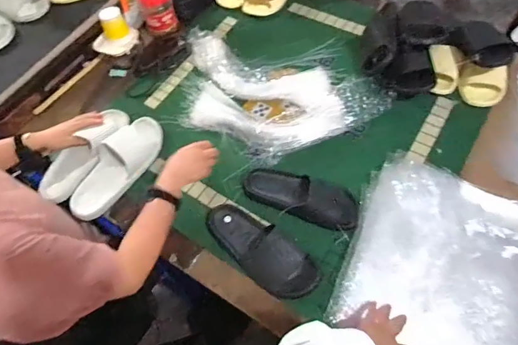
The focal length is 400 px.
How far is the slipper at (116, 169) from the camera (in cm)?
94.7
